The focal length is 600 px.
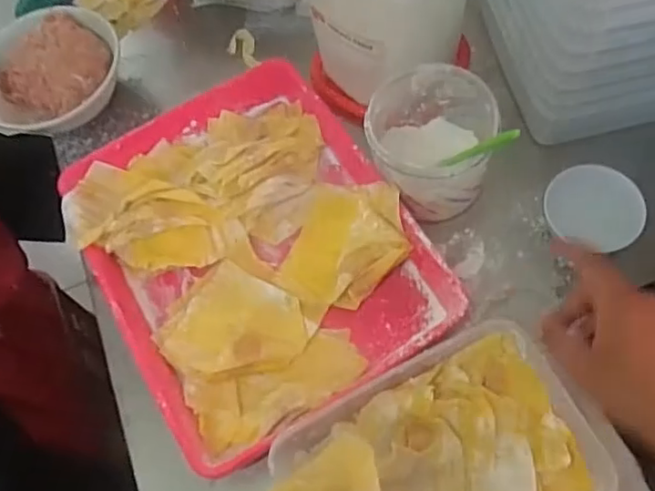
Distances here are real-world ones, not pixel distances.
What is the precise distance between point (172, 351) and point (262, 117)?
27.3cm

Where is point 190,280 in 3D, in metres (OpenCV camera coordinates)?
(-0.138, 0.035, 0.623)

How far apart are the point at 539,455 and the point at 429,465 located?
9.4 centimetres

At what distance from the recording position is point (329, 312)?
59.2 cm

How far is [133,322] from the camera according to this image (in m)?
0.58

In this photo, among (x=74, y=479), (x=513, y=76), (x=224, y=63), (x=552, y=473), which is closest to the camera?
(x=552, y=473)

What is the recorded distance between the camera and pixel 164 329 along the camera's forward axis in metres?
0.59

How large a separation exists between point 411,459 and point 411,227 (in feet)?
0.68

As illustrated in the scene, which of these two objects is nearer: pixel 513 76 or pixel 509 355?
pixel 509 355

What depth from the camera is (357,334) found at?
579 millimetres

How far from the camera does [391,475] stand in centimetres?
48.2

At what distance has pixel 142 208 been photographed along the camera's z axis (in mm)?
596

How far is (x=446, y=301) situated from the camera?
552mm

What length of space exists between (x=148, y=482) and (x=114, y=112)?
42.7 centimetres

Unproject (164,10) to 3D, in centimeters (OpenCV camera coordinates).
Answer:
(-21.3, -30.8, 81.1)

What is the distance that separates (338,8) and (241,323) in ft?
1.03

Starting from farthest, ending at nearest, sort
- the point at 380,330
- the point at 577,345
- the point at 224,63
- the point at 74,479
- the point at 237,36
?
1. the point at 74,479
2. the point at 224,63
3. the point at 237,36
4. the point at 380,330
5. the point at 577,345

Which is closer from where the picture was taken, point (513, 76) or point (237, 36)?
point (513, 76)

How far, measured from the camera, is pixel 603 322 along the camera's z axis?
38.7 centimetres

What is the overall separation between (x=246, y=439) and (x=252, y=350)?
7.8cm

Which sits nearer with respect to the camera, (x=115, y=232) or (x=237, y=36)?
(x=115, y=232)

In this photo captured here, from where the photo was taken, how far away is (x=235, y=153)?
0.62 meters

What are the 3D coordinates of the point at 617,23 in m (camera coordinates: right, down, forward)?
(0.231, -0.177, 0.471)
